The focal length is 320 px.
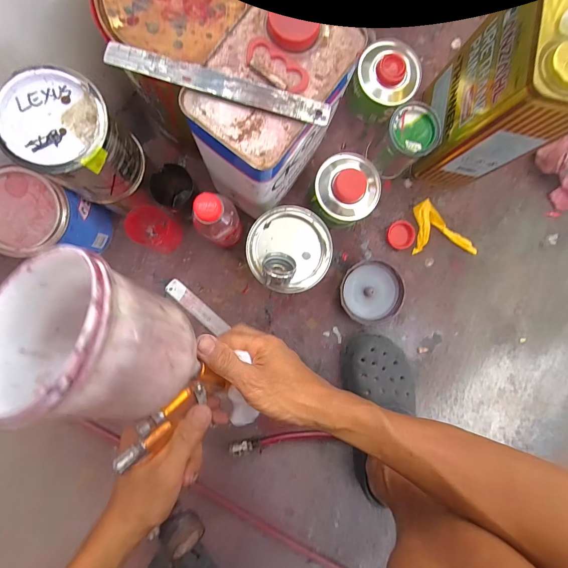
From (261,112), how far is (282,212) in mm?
137

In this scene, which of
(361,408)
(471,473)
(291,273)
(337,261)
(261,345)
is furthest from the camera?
(337,261)

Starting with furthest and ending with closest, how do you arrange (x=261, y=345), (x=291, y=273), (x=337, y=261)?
(x=337, y=261) → (x=291, y=273) → (x=261, y=345)

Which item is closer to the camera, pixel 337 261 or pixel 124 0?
pixel 124 0

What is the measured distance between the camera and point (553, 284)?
1.940 feet

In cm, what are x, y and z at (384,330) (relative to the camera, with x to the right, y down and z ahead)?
(17.4, 8.1, 55.5)

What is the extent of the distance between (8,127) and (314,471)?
609mm

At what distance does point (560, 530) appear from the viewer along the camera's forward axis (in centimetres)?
20.5

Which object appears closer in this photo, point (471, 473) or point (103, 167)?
point (471, 473)

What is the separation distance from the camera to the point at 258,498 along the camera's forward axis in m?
0.529

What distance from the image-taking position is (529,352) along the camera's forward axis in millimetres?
580

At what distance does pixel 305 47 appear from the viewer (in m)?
0.299

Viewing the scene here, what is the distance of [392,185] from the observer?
0.568 metres

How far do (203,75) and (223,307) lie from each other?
0.338m

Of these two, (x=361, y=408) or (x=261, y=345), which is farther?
(x=261, y=345)

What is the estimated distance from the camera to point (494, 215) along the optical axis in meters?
0.591

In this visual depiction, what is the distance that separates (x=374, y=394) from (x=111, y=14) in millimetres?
567

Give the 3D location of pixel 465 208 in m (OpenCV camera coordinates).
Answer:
(0.327, -0.135, 0.578)

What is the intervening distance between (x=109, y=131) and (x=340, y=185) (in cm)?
30.3

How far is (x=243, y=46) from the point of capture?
0.966 ft

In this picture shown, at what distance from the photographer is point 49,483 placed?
1.789ft

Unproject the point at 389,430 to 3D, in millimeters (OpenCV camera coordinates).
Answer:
(90, 125, 273)

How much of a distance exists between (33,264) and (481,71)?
1.719ft
